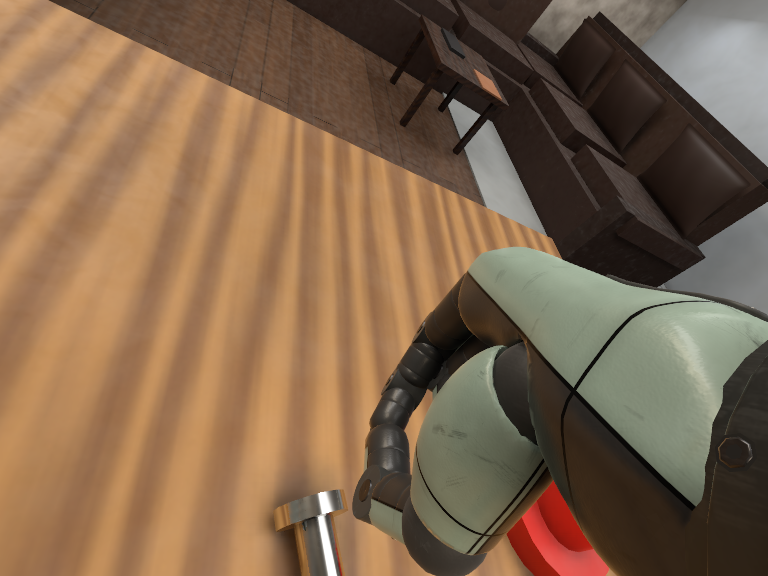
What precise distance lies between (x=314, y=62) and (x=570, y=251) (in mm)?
2000

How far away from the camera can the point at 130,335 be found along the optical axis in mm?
274

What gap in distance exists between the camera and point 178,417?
26.1 cm

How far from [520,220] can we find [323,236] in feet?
8.732

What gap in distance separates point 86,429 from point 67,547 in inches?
2.22

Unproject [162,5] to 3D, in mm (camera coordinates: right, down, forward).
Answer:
(-1069, -1363, 2067)

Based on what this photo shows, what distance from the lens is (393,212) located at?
531 millimetres

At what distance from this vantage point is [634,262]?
291.2 centimetres

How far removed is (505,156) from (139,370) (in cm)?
360.6

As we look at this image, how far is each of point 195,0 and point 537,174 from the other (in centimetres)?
244.2

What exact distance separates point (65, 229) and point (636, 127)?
392.9 cm

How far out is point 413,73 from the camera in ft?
11.291

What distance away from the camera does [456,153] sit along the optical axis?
2984 millimetres

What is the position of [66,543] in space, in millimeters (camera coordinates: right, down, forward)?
(-150, 121, 203)

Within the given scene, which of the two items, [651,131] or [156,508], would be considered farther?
[651,131]

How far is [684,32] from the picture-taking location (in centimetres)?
436.1

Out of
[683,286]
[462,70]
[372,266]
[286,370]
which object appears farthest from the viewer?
[683,286]

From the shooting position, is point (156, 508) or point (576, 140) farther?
point (576, 140)

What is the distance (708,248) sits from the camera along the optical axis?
143.86 inches

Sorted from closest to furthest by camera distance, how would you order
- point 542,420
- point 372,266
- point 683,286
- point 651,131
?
point 542,420 → point 372,266 → point 651,131 → point 683,286

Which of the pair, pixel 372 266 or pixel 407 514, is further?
pixel 372 266

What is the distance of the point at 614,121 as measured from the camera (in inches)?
136.98

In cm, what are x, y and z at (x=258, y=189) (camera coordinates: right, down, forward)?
(-12.3, -9.7, 42.1)
